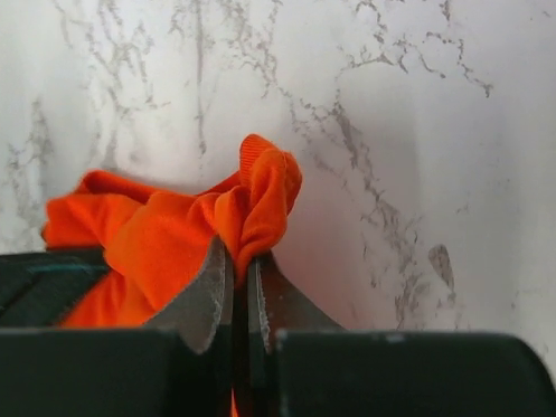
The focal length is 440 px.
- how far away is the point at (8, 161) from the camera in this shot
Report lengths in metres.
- about 0.317m
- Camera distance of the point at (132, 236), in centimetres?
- about 19.3cm
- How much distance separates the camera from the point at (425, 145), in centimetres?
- about 16.2cm
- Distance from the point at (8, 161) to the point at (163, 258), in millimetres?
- about 218mm
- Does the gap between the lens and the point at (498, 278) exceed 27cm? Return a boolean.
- false
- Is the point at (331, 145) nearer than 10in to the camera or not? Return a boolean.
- true
